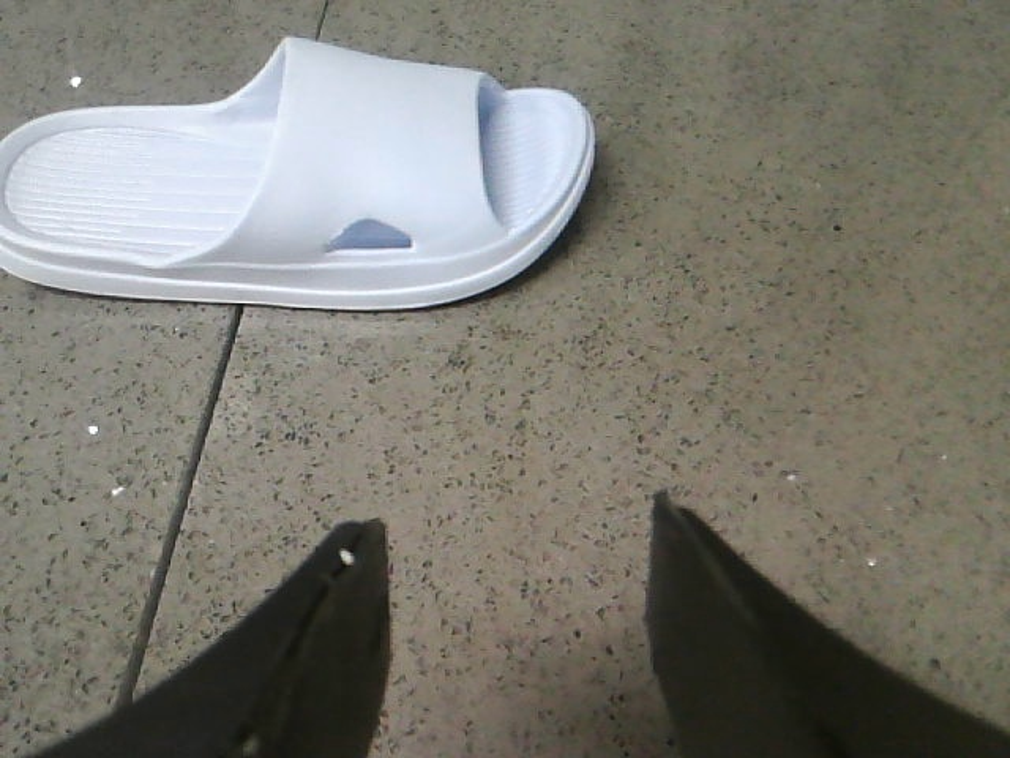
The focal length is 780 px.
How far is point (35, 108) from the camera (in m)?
0.364
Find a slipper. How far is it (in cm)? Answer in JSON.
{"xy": [355, 182], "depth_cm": 27.3}
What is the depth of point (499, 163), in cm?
30.8
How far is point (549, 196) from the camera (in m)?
0.295
